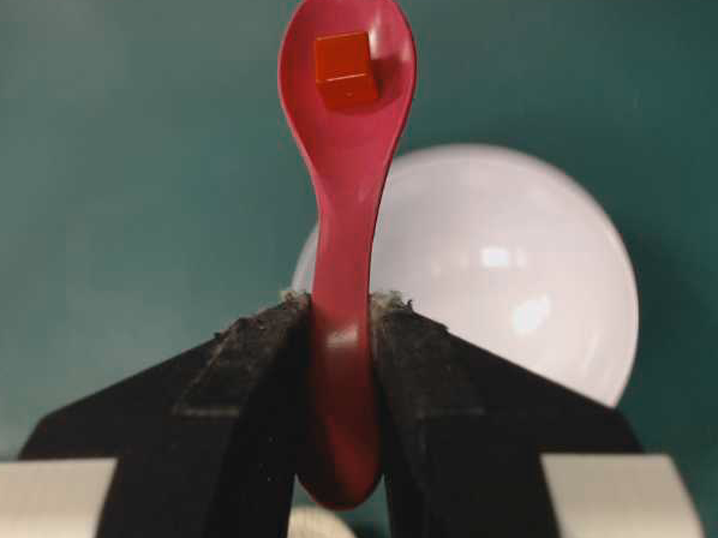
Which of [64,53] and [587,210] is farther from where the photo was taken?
[64,53]

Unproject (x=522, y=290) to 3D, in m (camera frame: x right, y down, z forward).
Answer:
(0.081, 0.010, 0.388)

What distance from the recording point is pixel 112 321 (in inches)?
17.89

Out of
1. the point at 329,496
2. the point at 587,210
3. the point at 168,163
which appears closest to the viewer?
the point at 329,496

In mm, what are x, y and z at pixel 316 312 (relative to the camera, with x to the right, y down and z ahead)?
(-9, 9, 157)

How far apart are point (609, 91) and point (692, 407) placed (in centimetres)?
17.8

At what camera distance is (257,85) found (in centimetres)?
49.4

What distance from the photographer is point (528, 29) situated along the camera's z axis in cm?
46.3

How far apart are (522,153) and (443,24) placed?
102mm

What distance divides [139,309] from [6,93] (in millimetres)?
207

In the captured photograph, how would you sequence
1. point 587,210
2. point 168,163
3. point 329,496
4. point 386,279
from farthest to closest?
point 168,163 → point 386,279 → point 587,210 → point 329,496

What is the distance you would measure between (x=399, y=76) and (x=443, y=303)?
242mm

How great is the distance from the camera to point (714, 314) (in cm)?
38.2

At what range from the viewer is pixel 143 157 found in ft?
1.619

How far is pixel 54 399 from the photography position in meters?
0.446

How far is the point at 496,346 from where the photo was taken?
389 millimetres

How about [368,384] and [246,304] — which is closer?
[368,384]

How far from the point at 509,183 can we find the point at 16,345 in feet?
0.994

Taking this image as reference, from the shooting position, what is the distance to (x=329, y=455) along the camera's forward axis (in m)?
0.146

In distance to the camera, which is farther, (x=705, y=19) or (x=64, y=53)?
(x=64, y=53)

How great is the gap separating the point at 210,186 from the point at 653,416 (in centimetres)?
27.9

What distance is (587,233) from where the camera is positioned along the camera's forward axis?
348 millimetres

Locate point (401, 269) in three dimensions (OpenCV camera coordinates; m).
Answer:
(0.022, 0.000, 0.408)
